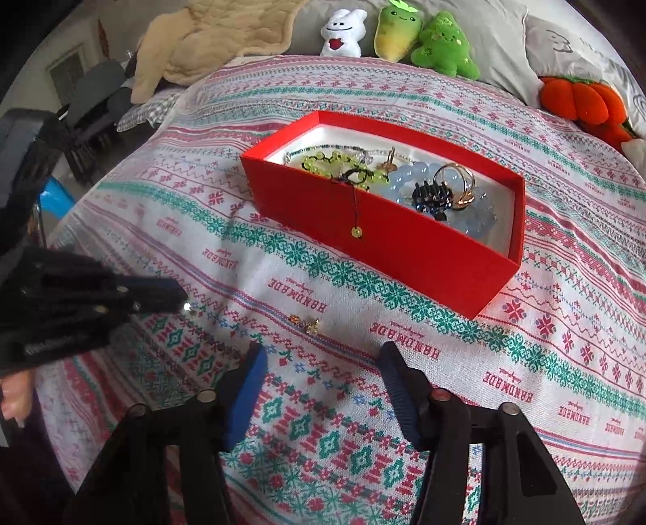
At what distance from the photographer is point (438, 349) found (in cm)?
12.3

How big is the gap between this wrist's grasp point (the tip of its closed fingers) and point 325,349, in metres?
0.005

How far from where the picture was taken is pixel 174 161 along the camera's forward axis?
232 mm

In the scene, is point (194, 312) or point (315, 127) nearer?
point (194, 312)

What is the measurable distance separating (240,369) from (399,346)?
8.2 cm

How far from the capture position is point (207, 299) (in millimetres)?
158

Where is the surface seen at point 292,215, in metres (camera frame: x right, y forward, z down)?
(-0.022, 0.168, -0.048)

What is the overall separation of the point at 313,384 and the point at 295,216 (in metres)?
0.11

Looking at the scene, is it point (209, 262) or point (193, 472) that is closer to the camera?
point (193, 472)

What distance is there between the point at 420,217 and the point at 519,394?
118 millimetres

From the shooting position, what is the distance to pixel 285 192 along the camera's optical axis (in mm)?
151

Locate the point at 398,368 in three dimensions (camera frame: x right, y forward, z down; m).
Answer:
(0.030, 0.092, 0.033)

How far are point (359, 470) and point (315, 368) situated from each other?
0.197ft

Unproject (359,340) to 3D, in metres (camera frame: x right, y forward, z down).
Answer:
(0.020, 0.133, 0.031)

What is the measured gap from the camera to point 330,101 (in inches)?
10.54

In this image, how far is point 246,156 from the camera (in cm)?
14.7

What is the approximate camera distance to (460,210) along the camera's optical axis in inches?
5.07

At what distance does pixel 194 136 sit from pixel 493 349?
431 millimetres

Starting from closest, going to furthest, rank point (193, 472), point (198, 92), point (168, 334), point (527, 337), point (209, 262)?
point (193, 472) → point (527, 337) → point (168, 334) → point (209, 262) → point (198, 92)

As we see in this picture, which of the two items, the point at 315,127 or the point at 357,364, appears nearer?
the point at 357,364

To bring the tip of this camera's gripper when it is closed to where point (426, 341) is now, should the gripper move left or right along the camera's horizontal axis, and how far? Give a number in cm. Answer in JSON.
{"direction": "right", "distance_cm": 5.5}

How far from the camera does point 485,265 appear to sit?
0.10 meters

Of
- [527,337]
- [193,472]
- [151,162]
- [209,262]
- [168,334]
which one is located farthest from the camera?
[151,162]

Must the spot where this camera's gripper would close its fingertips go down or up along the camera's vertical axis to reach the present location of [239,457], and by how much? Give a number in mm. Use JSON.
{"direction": "down", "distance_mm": 55}

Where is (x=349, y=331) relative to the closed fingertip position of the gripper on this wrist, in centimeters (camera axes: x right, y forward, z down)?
(1.3, 0.8, -1.0)

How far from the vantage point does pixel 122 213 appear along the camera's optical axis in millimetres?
222

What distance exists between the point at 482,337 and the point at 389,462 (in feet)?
0.29
